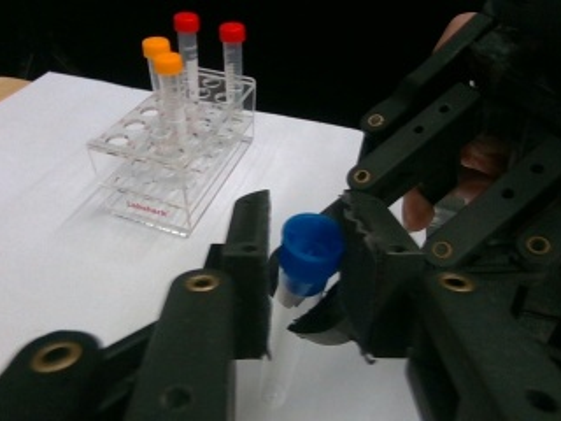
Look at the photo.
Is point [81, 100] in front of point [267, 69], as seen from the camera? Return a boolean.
True
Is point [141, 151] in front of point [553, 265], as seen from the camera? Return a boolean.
False
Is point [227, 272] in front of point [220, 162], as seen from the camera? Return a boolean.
True
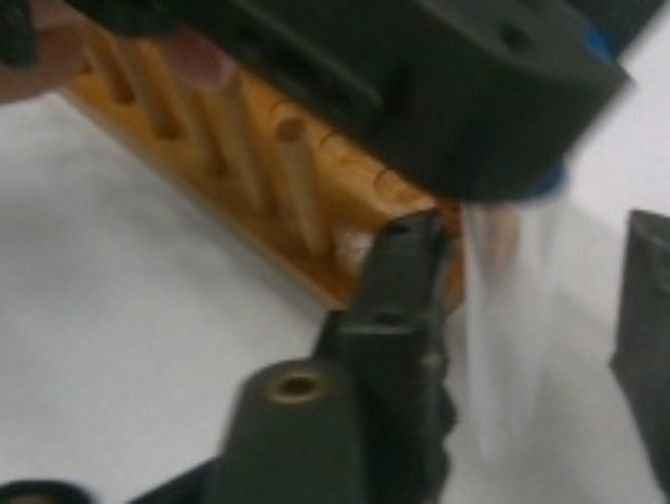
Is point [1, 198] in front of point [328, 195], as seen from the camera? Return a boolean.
False
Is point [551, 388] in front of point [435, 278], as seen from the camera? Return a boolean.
False
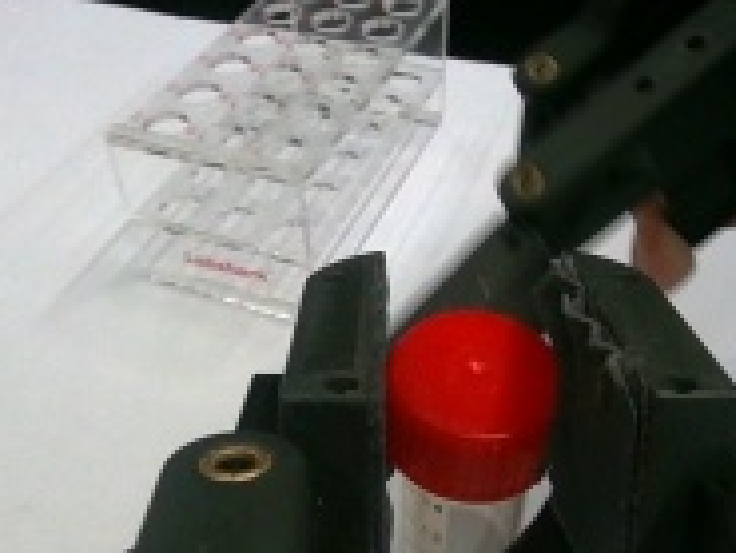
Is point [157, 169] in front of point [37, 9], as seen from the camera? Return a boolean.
True
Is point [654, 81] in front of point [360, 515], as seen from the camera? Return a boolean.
False
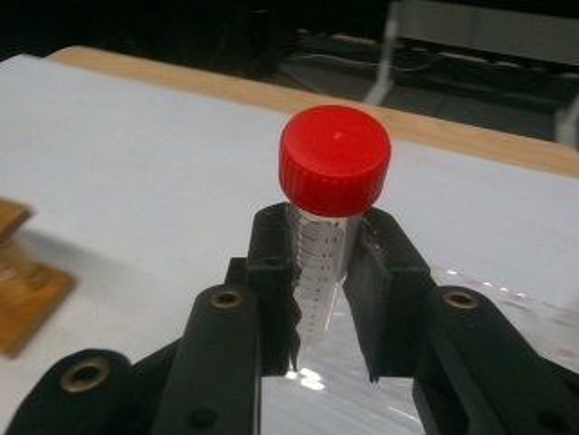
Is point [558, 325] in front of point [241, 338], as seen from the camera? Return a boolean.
False
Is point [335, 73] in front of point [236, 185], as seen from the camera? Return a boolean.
False
